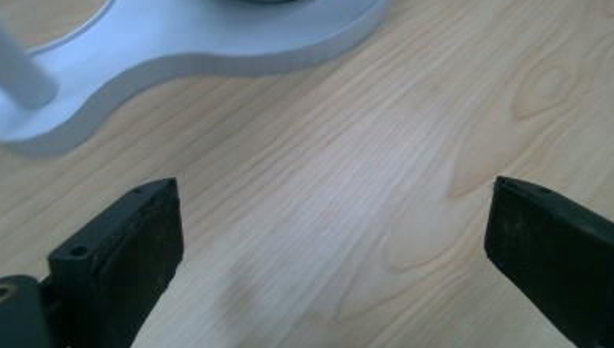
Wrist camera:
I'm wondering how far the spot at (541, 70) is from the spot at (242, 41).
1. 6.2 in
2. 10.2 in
1. 6.2 in
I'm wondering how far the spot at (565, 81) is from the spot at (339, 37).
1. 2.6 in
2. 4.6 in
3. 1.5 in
2. 4.6 in
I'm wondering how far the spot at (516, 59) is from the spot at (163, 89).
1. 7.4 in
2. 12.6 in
1. 7.4 in
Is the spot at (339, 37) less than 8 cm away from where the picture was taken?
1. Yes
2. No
2. No
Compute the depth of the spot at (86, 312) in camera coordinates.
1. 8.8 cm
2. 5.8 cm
2. 5.8 cm
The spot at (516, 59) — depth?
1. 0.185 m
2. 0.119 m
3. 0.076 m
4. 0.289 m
1. 0.185 m
